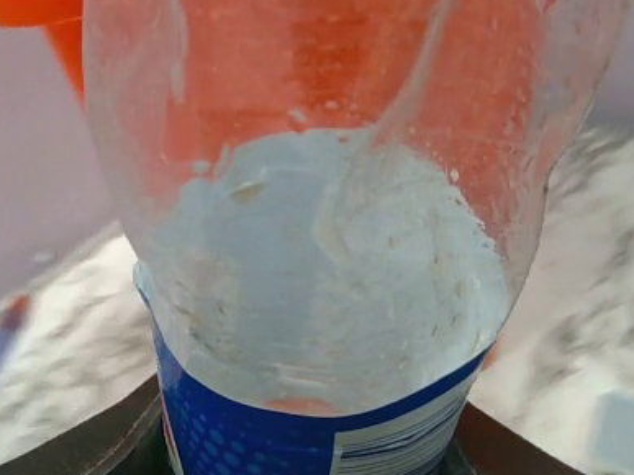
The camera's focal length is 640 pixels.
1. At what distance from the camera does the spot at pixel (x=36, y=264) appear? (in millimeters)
734 mm
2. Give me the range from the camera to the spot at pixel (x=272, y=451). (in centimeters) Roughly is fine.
5 cm
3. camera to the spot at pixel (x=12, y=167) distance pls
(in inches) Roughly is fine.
27 in
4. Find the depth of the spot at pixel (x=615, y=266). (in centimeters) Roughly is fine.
61 cm
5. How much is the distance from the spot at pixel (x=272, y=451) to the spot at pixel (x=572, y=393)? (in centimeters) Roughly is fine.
51 cm
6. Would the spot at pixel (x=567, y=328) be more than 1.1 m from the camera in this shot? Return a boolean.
false
